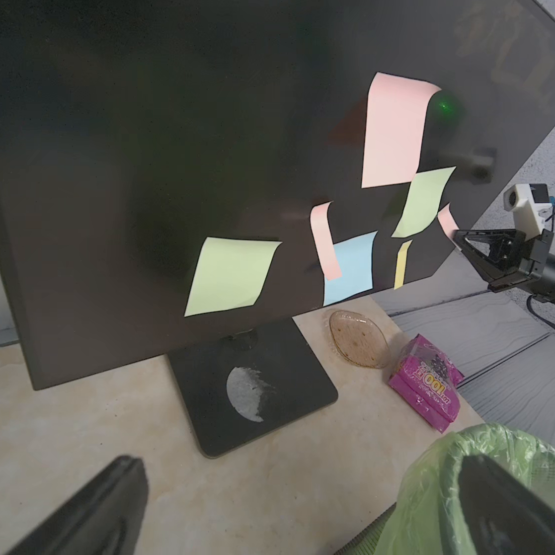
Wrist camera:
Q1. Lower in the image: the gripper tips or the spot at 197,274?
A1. In the image, the gripper tips appear lower than the spot at 197,274.

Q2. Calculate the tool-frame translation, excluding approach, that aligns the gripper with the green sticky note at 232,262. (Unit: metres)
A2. Move 0.049m to the left and 0.040m down.

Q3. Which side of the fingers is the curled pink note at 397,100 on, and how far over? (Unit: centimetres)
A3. 8.7cm to the right, roughly.

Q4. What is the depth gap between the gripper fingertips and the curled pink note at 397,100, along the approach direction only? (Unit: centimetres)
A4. Looks like 22.9cm.

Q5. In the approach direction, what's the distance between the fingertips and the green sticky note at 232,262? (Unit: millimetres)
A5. 201mm forward.

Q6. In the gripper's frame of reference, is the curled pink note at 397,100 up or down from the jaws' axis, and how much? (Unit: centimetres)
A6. Shift 7.9cm up.

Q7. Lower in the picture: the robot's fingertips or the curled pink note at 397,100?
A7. In the picture, the robot's fingertips appear lower than the curled pink note at 397,100.

